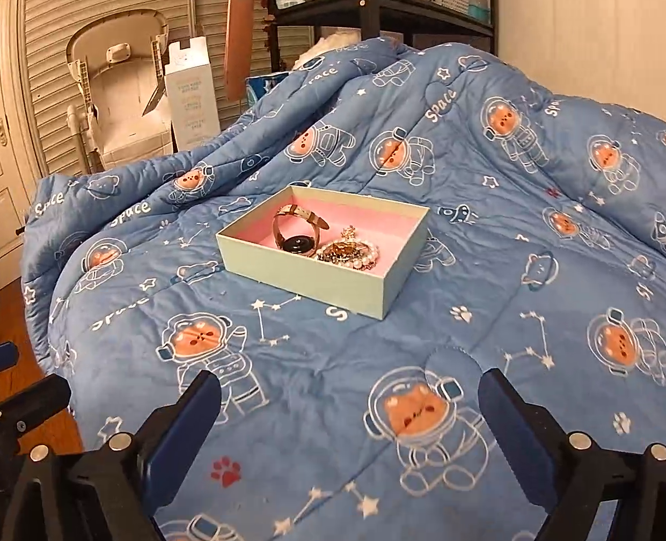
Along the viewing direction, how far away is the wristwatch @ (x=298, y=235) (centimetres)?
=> 43.2 cm
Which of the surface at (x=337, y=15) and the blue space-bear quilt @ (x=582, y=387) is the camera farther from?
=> the surface at (x=337, y=15)
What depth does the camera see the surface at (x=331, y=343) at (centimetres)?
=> 27.6 cm
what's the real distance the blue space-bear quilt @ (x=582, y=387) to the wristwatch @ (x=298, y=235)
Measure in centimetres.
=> 37.0 cm
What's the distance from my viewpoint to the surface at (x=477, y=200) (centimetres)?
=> 45.9 cm
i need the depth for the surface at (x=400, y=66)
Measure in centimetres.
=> 46.8 cm
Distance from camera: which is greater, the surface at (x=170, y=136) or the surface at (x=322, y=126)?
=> the surface at (x=170, y=136)
